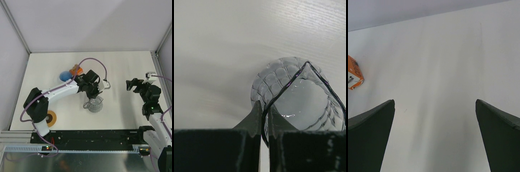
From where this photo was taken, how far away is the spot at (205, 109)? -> 25 cm
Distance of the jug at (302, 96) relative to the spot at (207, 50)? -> 16 cm
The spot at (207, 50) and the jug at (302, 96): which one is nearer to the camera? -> the jug at (302, 96)
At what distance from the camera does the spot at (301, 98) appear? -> 19 cm
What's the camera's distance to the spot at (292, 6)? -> 20 cm
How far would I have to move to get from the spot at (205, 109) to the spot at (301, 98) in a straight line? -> 17 cm
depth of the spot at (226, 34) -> 21 cm
